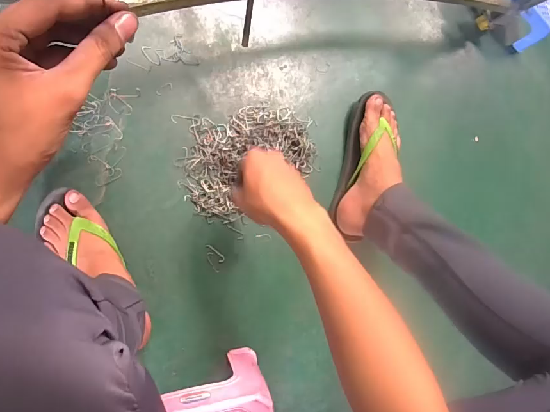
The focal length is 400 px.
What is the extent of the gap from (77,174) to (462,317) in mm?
585

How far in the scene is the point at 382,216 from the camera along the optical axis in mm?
592

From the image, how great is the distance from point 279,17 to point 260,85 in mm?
150

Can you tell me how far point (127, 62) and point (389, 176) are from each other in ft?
1.487

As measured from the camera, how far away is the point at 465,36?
839 mm

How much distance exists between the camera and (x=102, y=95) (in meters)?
0.568

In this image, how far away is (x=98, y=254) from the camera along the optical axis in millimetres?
501

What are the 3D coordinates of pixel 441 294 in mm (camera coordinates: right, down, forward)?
(232, 108, 496)

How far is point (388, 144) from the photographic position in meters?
0.645

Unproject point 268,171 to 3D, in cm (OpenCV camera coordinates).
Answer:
(-0.7, -3.8, 43.6)

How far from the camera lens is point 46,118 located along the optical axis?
0.177 m

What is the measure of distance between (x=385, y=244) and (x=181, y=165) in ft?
1.113

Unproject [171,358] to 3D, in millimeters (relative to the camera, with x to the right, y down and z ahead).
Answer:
(-161, 244, 583)

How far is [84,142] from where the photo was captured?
55.4 centimetres

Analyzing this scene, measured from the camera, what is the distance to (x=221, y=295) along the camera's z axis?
0.621 metres

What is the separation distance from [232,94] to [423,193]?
411 mm

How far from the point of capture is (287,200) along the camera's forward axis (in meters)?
0.408

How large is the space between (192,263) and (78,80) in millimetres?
453
